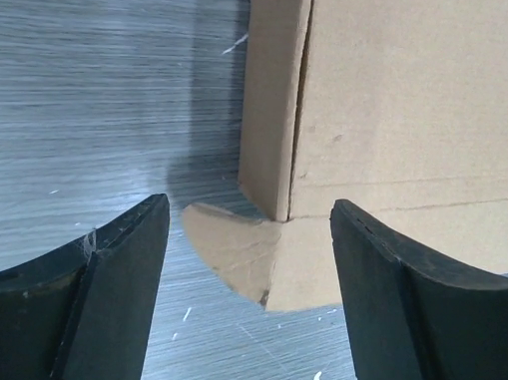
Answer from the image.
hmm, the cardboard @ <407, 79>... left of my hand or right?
Right.
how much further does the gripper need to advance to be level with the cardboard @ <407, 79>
~2.7 in.
